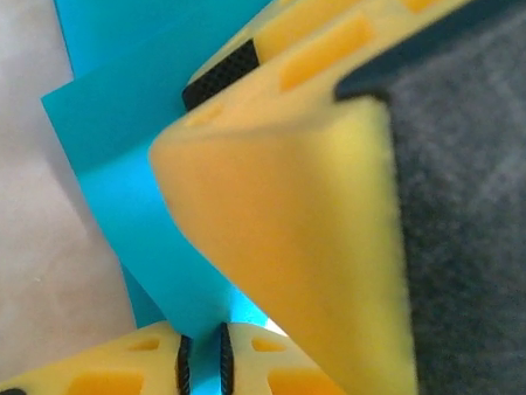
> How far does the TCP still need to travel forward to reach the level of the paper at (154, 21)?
About 18 mm, forward only.
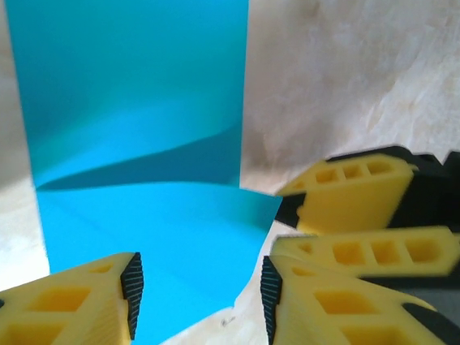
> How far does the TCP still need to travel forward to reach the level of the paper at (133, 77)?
About 58 mm, forward only.
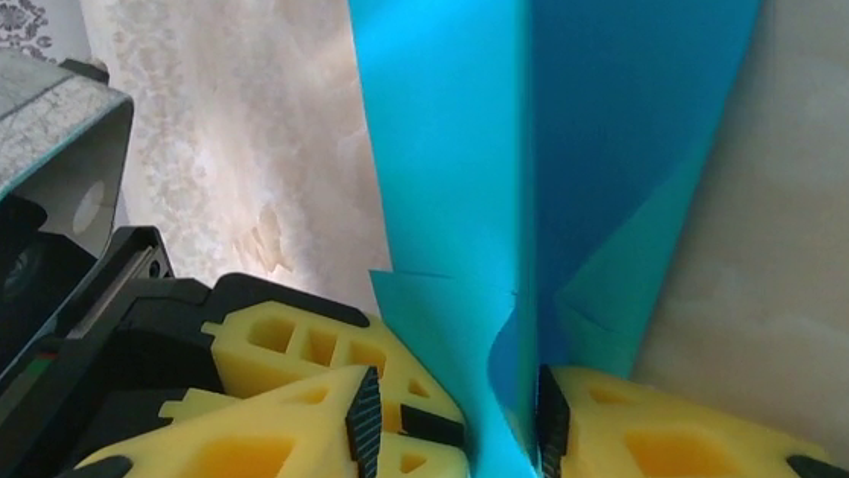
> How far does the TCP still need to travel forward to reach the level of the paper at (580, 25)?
About 23 mm, forward only.
